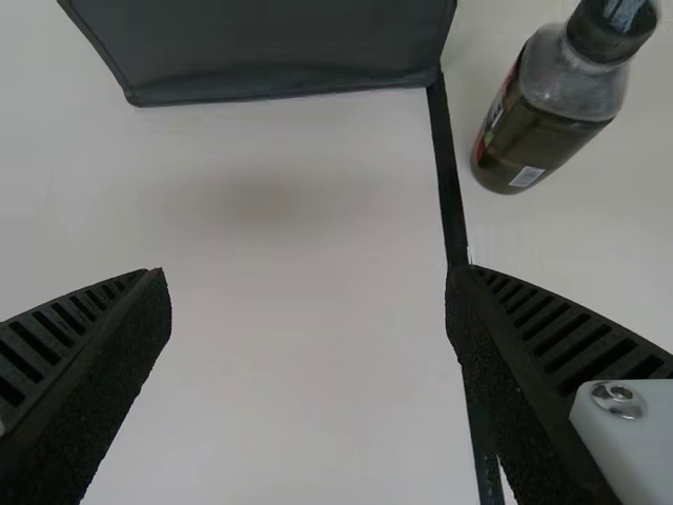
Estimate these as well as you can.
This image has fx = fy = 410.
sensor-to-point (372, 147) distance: 37.4 centimeters.
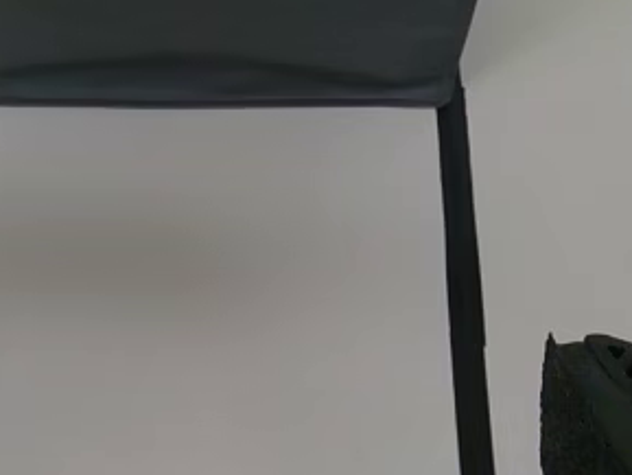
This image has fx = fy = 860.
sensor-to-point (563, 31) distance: 58.4 centimeters.
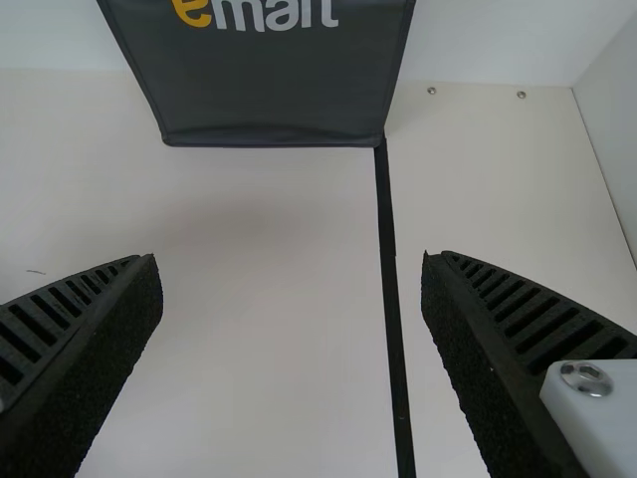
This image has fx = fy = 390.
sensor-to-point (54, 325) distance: 7.9 centimeters.
